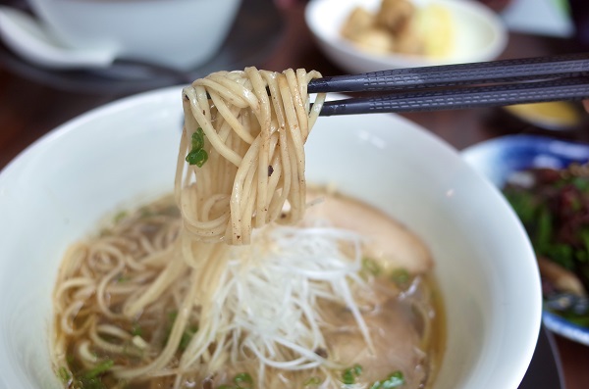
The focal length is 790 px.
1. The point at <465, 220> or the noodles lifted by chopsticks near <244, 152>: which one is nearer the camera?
the noodles lifted by chopsticks near <244, 152>
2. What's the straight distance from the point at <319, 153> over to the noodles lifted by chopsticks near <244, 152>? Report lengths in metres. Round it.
0.12 m
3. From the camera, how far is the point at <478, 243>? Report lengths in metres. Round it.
0.35 m
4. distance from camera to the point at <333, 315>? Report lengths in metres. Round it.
0.38 m
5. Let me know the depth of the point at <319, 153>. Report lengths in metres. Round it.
0.44 m
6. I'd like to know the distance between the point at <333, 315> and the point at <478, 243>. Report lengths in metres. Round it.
0.08 m
